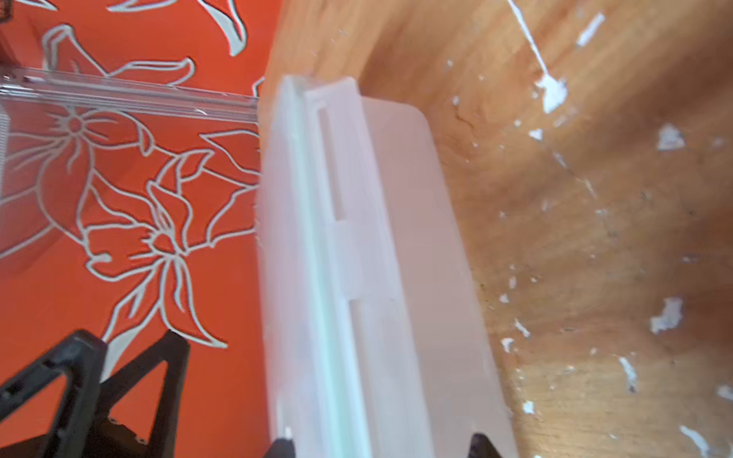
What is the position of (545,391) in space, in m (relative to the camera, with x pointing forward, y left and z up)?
(0.142, -0.065, -0.055)

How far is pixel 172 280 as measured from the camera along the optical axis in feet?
2.084

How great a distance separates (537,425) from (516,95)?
0.118 meters

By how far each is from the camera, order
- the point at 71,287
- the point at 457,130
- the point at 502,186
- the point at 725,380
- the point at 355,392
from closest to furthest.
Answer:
1. the point at 725,380
2. the point at 355,392
3. the point at 502,186
4. the point at 457,130
5. the point at 71,287

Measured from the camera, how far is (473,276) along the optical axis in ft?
0.586

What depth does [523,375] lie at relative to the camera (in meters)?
0.151

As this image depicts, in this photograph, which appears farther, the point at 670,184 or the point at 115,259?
the point at 115,259

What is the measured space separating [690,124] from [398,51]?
17.6cm

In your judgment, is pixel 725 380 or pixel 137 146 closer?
pixel 725 380

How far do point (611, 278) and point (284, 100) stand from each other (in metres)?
0.142

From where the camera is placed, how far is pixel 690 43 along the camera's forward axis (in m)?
0.099

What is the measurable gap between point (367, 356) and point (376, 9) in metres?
0.226

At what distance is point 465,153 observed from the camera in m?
0.184

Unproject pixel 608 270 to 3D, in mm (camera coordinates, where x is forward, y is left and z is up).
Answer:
(119, -75, -12)

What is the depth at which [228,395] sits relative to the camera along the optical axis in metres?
0.612

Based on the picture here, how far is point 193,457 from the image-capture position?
1.874ft

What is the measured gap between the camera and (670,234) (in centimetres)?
10.3

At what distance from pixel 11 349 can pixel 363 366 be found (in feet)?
2.047

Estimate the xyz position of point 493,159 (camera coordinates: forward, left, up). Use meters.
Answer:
(0.167, -0.054, 0.028)

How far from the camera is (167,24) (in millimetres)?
585

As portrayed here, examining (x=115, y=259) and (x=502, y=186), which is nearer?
(x=502, y=186)

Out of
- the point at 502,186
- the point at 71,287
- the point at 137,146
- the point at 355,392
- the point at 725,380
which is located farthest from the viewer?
the point at 137,146

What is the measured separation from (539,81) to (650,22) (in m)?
0.039
